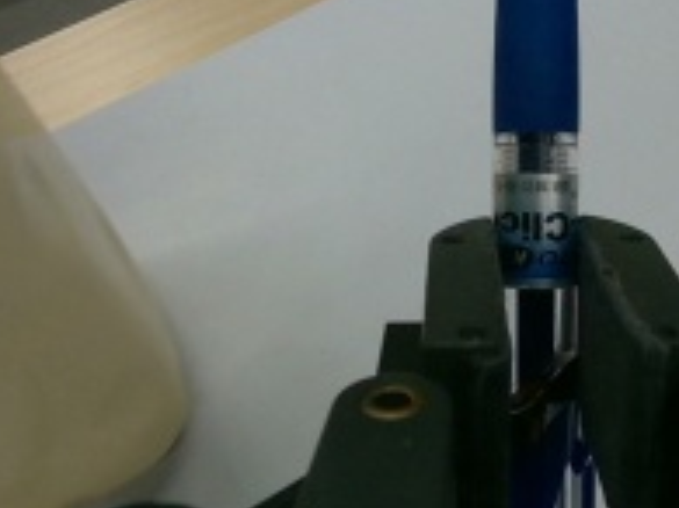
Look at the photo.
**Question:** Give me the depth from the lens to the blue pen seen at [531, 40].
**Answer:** 0.087 metres

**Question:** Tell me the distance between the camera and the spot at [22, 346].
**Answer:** 0.157 metres

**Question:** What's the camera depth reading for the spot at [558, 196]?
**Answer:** 0.089 metres

